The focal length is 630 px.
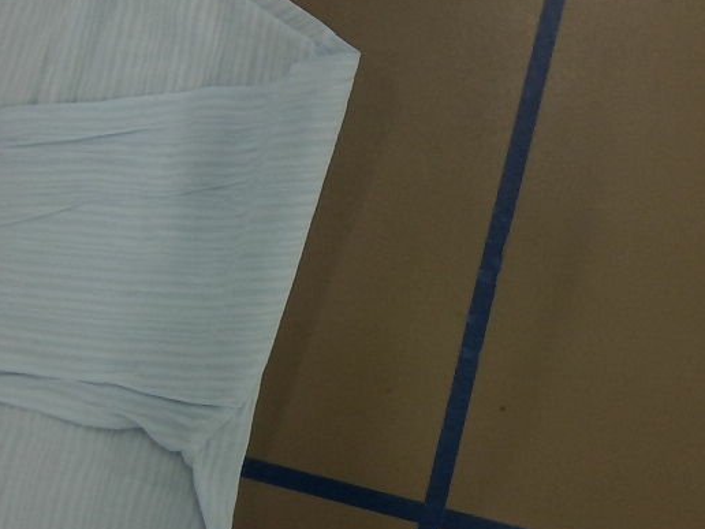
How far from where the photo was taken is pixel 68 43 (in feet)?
1.057

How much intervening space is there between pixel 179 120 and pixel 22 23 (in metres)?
0.101

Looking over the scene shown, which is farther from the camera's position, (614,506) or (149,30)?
(149,30)

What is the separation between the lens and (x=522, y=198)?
30.7 cm

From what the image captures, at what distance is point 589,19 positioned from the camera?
1.027ft

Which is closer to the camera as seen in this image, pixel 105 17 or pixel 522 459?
pixel 522 459

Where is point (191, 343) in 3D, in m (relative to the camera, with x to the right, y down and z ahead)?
(-0.077, 0.038, 0.302)

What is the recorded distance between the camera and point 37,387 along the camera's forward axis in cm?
30.7

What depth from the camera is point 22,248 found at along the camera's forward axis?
0.315m

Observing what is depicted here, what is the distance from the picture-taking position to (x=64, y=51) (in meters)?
0.322

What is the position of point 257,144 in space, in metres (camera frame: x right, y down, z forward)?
(-0.047, -0.059, 0.311)

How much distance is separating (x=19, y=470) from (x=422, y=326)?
0.208 metres

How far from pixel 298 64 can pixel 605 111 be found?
5.95 inches

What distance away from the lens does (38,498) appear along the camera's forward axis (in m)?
0.304

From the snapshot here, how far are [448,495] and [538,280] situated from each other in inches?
4.33

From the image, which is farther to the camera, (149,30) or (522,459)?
(149,30)

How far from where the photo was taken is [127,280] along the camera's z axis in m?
0.310

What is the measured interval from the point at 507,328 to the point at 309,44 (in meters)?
0.171

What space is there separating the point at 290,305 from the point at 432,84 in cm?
13.0

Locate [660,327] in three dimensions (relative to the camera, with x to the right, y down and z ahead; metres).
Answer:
(0.145, 0.030, 0.299)

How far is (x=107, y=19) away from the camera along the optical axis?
32.5cm
